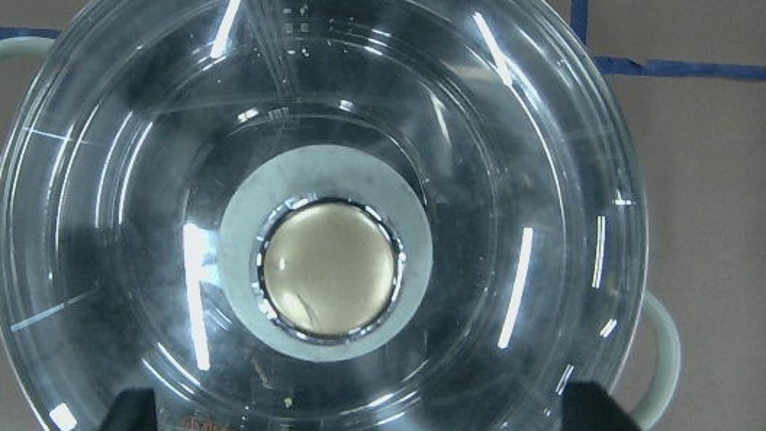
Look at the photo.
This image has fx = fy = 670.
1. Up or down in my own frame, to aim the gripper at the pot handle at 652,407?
down
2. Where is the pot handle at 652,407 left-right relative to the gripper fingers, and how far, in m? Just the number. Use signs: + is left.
-0.125
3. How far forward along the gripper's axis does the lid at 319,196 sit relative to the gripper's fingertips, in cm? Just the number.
3.7
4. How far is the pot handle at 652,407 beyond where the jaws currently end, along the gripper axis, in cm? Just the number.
10.1
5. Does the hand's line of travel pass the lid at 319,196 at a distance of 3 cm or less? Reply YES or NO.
NO
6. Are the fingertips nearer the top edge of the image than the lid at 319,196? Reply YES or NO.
NO
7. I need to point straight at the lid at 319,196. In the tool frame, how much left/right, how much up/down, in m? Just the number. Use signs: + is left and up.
(0.008, 0.042)
